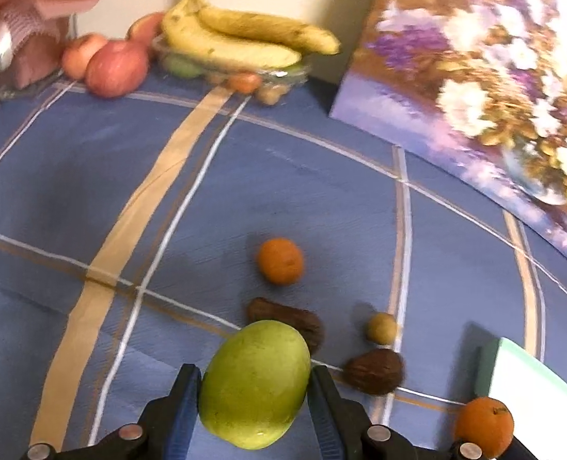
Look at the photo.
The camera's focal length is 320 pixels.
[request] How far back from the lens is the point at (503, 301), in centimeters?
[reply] 29.1 cm.
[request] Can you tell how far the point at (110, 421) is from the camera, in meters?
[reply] 0.149 m.
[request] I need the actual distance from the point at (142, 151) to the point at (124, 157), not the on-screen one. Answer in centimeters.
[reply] 1.9 cm.
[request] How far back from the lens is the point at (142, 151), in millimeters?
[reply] 274 mm.
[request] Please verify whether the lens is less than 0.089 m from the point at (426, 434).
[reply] No.
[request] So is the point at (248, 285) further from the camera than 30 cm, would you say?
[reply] No.
